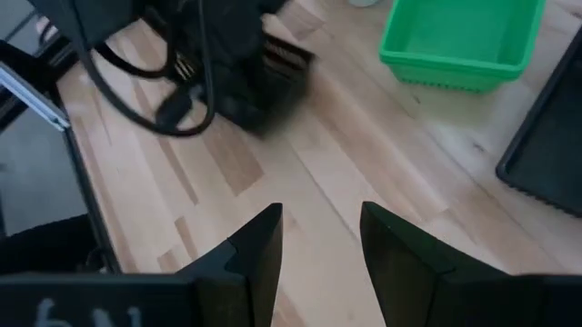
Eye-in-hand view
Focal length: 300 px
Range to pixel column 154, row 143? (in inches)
~17.0 in
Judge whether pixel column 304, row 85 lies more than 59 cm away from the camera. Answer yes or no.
no
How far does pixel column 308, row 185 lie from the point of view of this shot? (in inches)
~13.1 in
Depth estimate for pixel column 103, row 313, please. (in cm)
~3.4 cm
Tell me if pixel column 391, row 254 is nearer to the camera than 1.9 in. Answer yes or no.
no
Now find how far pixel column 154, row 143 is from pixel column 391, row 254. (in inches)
~16.8 in
